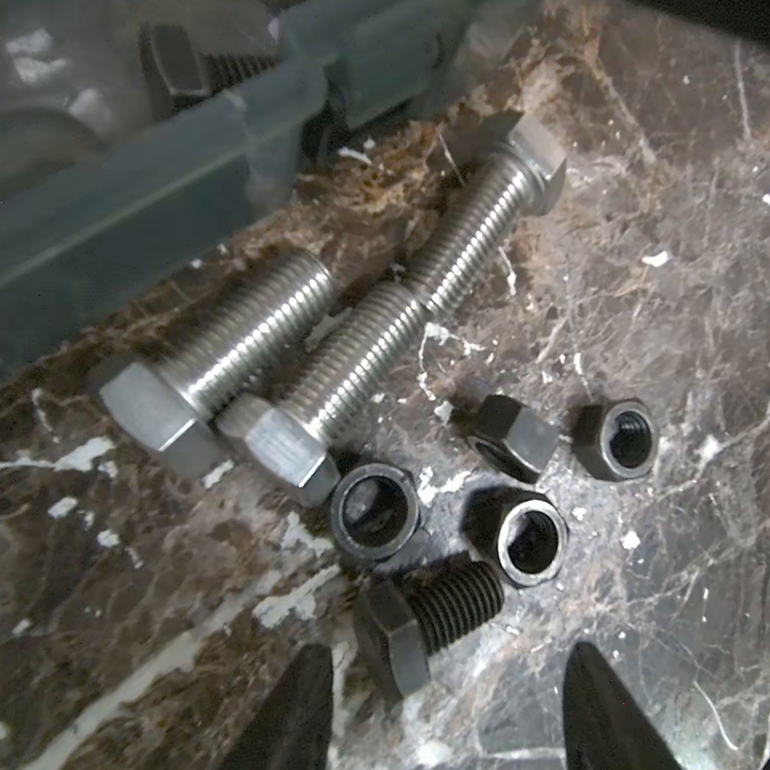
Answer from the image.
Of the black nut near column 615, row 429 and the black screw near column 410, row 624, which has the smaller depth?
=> black screw
